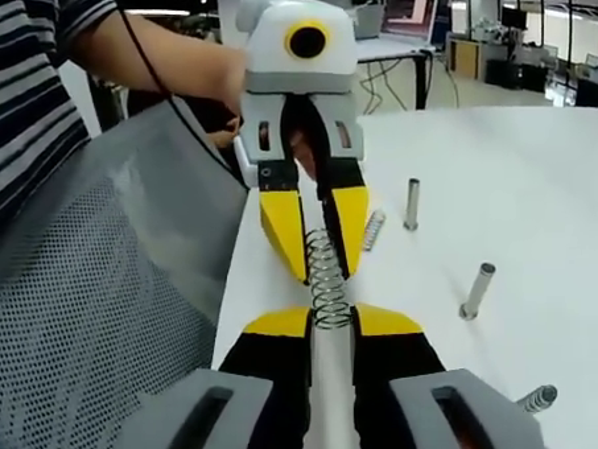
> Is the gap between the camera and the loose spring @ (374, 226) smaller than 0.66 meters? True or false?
true
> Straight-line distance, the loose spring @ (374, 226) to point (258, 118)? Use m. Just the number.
0.183
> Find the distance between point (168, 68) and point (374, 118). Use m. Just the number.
0.475
